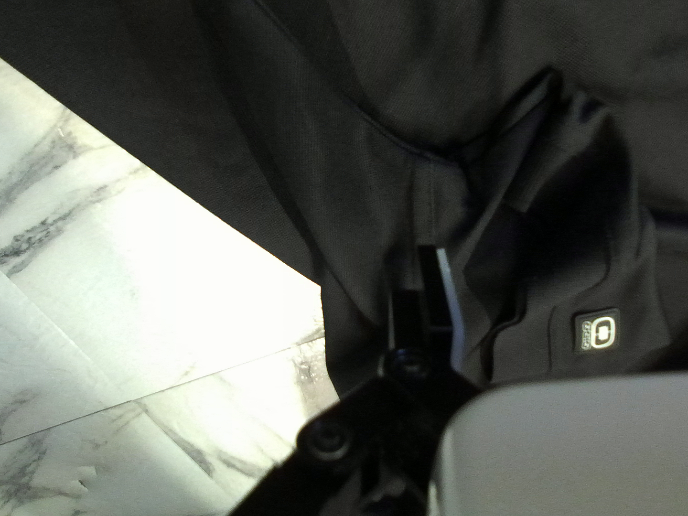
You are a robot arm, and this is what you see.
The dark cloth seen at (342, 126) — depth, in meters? about 0.187 m
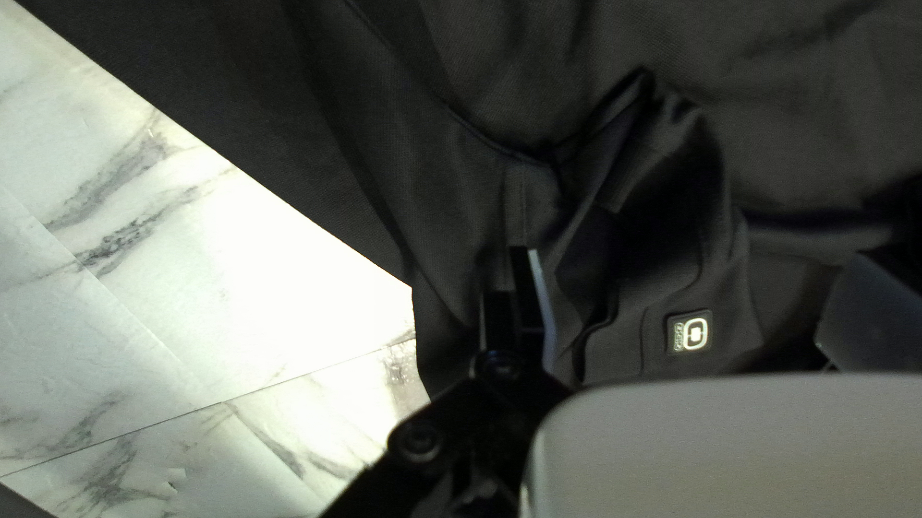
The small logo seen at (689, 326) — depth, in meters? about 0.243 m
